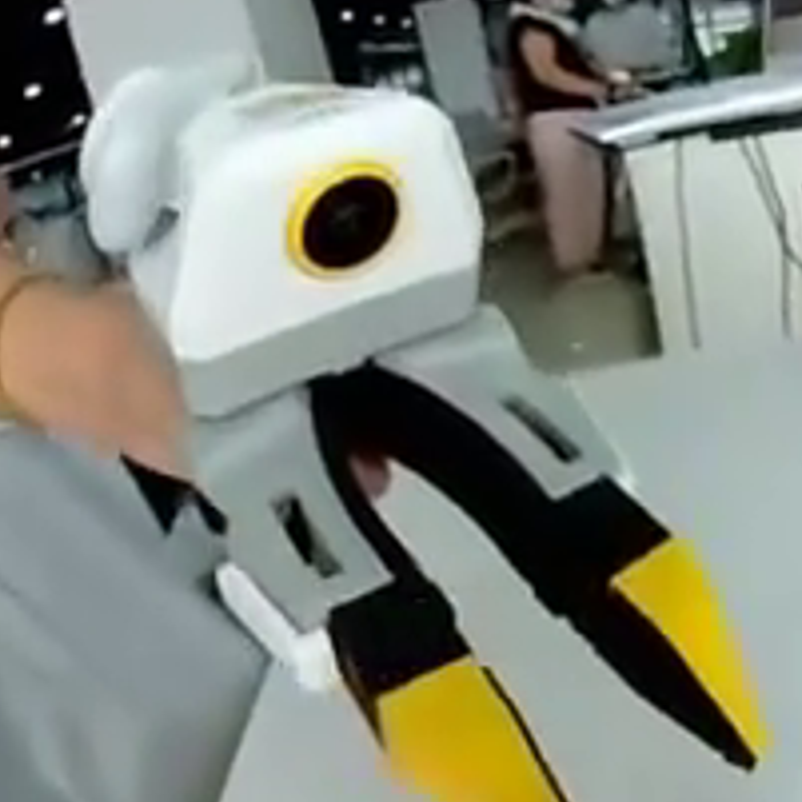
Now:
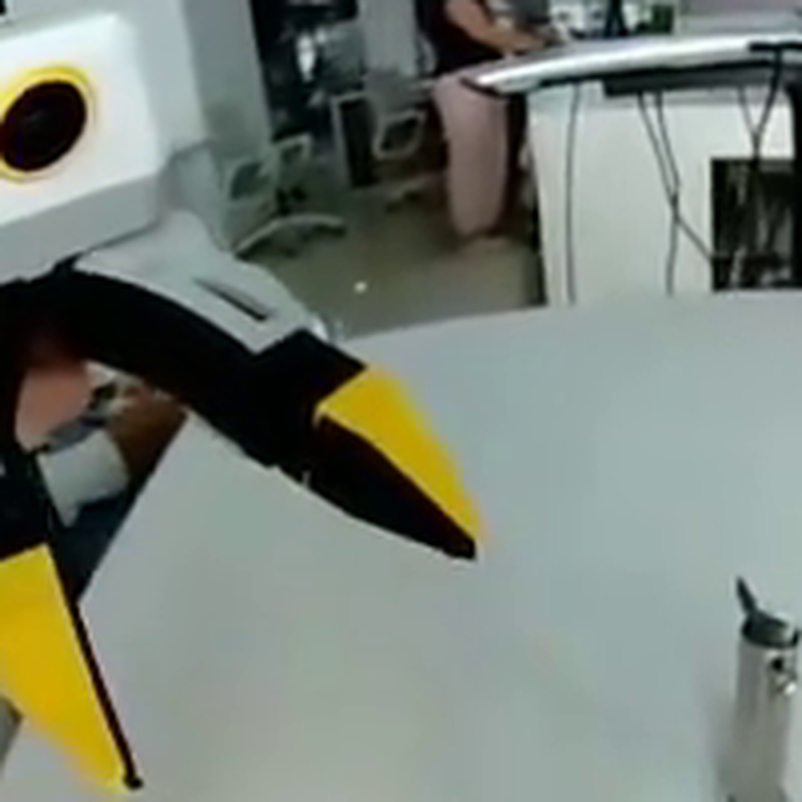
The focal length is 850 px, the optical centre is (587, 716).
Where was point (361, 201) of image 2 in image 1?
hidden
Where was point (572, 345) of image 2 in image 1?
[718, 390]
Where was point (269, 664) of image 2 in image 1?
hidden
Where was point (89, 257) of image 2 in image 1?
moved
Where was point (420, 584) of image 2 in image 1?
hidden
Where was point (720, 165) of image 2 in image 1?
out of view
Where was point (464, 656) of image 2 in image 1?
hidden
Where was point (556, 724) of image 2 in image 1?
hidden
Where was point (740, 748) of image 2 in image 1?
out of view
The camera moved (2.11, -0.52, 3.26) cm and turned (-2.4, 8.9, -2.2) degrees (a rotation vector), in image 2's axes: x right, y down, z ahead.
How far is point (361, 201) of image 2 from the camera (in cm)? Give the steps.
Same point in image 1: hidden, so can't triangulate
Depth ≈ 402.7 cm
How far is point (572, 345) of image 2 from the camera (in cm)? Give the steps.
Same point in image 1: (718, 390)
Lens distortion: too large to triangulate
Depth ≈ 45.6 cm
